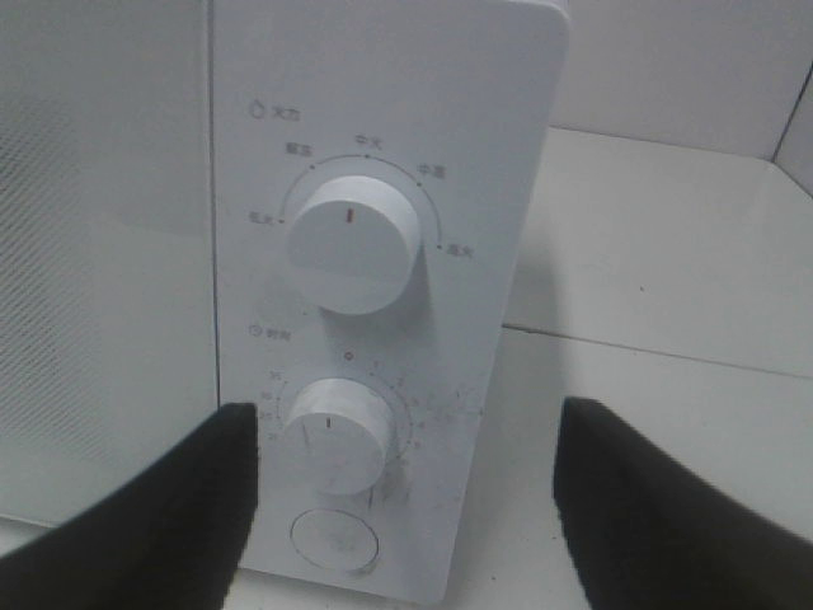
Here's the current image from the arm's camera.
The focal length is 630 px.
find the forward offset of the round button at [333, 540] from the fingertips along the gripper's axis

10.0 centimeters.

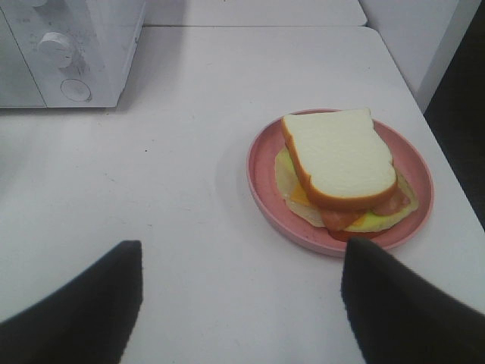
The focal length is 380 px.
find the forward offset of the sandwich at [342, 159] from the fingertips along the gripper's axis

28.0 centimeters.

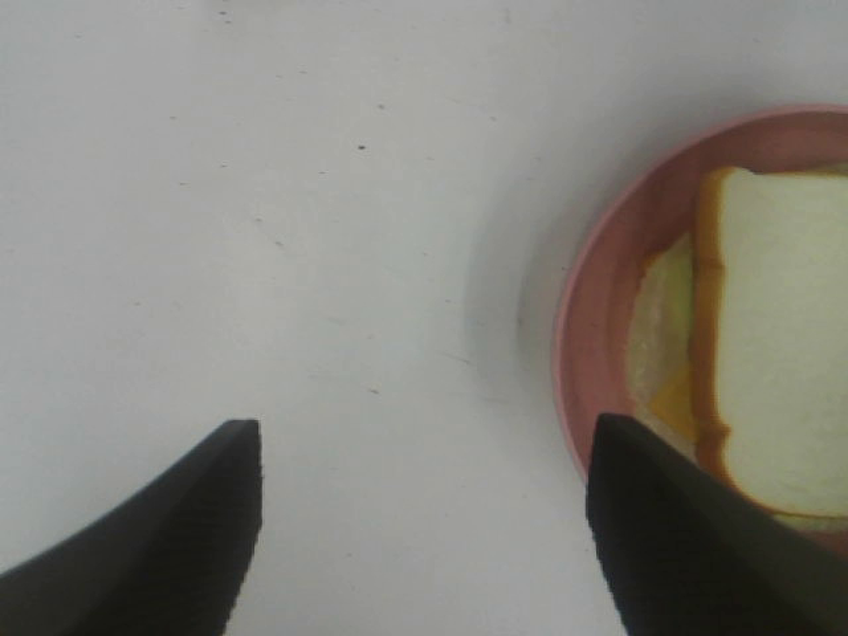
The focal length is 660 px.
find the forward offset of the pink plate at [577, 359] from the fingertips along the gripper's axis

15.7 centimeters.

